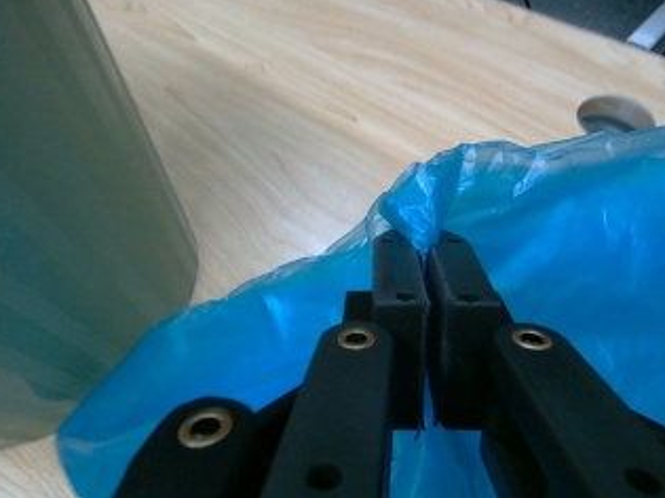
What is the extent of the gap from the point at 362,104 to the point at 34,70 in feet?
0.760

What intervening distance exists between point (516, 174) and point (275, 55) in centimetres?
26.7

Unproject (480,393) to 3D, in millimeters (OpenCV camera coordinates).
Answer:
(25, 25, 77)

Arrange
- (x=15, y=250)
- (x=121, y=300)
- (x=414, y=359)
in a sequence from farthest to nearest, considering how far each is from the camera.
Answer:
(x=121, y=300) > (x=15, y=250) > (x=414, y=359)

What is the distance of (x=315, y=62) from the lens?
36.0 centimetres

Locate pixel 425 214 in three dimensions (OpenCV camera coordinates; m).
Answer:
(0.027, -0.010, 0.129)

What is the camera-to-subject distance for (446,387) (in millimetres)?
78

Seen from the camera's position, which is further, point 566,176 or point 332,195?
point 332,195

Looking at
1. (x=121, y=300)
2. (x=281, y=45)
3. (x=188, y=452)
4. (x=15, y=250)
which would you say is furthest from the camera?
(x=281, y=45)

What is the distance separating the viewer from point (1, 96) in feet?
0.388

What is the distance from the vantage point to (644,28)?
1243 millimetres

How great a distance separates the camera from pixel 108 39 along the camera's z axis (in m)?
0.411

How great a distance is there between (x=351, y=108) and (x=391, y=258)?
0.819 feet

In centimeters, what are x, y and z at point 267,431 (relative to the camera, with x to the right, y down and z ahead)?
(-0.9, 2.5, 6.3)

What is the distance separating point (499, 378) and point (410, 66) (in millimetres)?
323

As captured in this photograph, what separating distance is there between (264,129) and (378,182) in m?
0.094

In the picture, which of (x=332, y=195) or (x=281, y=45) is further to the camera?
(x=281, y=45)

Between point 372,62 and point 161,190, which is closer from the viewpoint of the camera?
point 161,190

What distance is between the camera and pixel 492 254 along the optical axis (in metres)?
0.158

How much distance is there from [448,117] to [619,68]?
0.139 m

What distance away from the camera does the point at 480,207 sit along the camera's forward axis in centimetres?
16.0

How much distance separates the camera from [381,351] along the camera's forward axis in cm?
6.9

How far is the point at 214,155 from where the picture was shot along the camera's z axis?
0.314m
